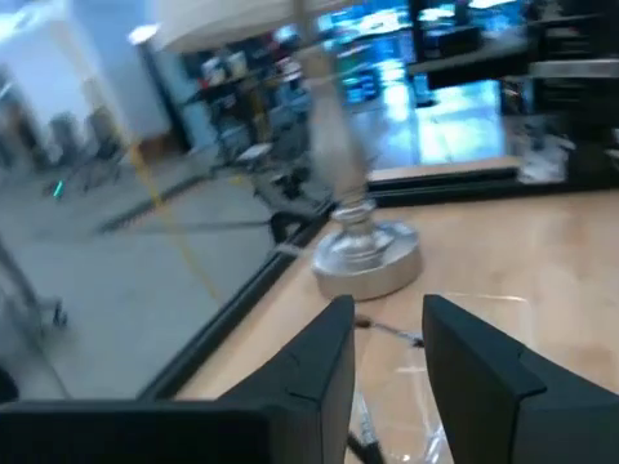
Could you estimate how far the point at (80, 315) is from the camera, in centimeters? 254.7 centimeters.
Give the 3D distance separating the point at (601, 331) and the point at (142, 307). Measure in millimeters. 2434 millimeters.
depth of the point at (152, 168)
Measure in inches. 214.7 inches.
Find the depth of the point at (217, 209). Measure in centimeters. 366.9 centimeters.
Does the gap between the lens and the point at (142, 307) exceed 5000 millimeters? No.
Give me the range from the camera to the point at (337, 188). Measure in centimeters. 43.3 centimeters.
